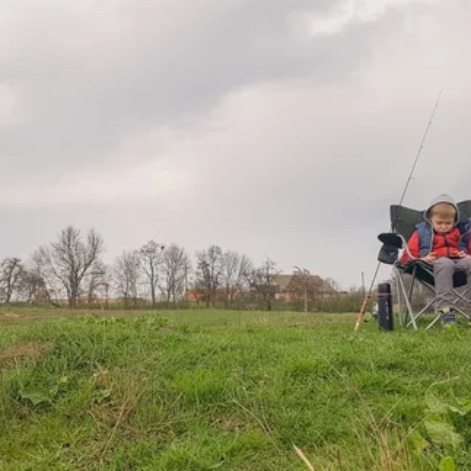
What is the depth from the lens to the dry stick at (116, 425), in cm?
290.2
